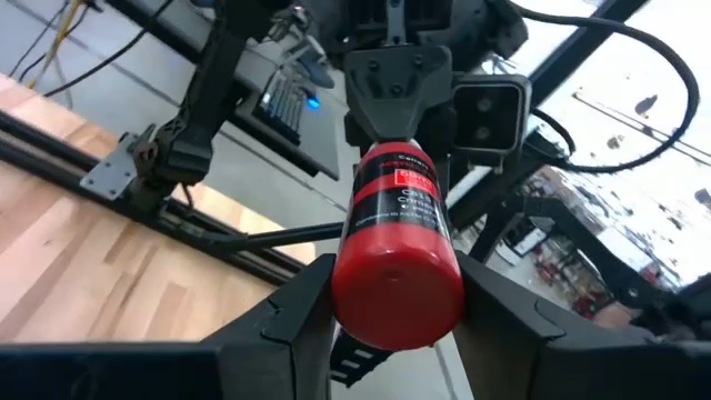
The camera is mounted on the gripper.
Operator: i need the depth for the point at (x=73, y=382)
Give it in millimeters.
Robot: Roughly 35 millimeters.
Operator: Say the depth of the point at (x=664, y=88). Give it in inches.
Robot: Depth: 94.1 inches.
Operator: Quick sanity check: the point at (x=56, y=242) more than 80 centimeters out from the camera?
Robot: no
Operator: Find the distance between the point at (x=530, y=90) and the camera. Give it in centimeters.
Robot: 23.3 centimeters.
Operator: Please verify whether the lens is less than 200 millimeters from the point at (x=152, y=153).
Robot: no
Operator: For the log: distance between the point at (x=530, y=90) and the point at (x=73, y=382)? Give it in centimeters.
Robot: They're about 25.9 centimeters apart.
